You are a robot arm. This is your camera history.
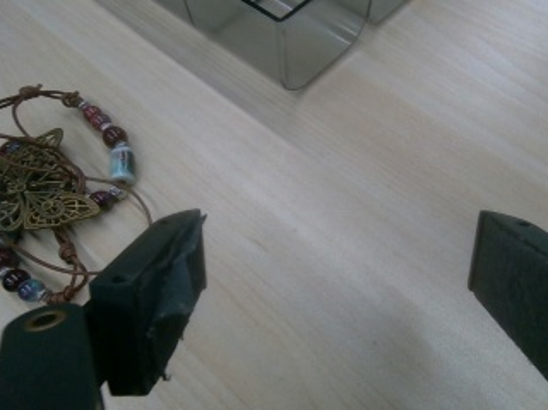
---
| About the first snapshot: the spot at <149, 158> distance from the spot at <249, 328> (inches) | 3 |
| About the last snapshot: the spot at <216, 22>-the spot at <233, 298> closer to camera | spot at <233, 298> |
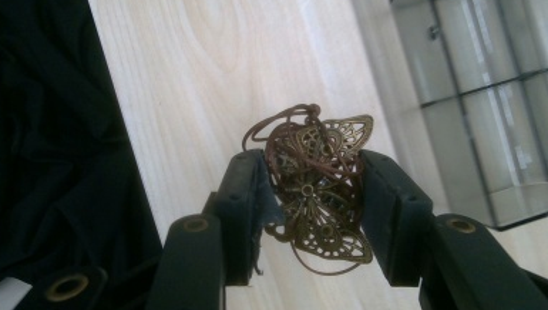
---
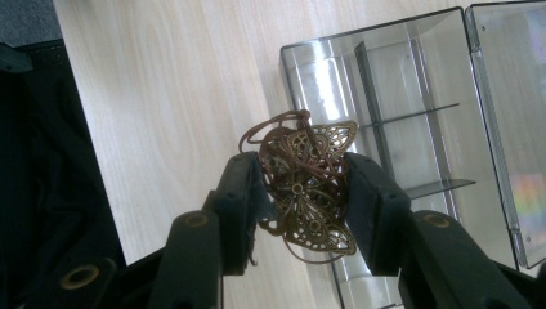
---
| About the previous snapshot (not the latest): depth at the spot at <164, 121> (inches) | 7 |
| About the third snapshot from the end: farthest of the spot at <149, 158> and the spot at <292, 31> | spot at <149, 158> |
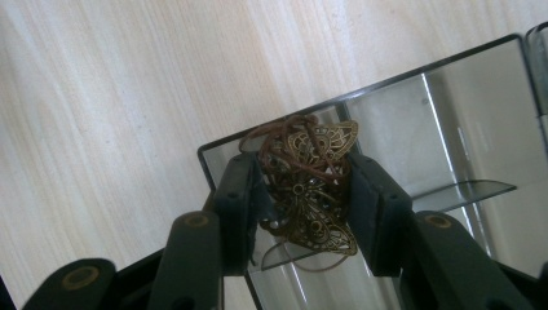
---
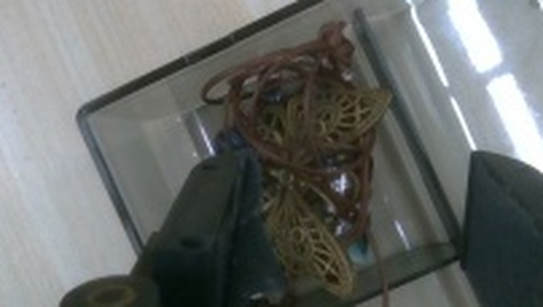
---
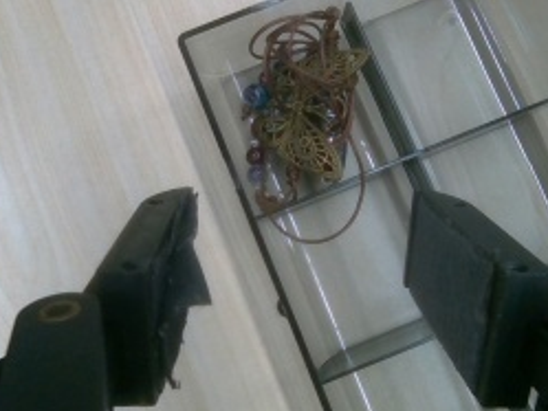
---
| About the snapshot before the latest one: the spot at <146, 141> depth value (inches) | 6 |
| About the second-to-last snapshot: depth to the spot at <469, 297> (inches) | 6 |
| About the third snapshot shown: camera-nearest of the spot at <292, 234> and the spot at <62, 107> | spot at <292, 234> |
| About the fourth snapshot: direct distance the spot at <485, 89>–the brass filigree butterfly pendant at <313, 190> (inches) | 5 |
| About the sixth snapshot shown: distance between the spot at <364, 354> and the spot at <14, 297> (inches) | 5 |
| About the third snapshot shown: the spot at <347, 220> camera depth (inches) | 4 |
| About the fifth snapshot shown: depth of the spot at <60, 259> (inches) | 7 |
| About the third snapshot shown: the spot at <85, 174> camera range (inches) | 12 |
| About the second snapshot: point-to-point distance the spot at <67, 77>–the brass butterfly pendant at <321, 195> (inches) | 10 |
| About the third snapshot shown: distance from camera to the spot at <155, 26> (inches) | 8 |
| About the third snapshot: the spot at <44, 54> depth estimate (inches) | 14 |
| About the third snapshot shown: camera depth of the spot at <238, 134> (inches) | 9 |
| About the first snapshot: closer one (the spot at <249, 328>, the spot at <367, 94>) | spot at <249, 328> |
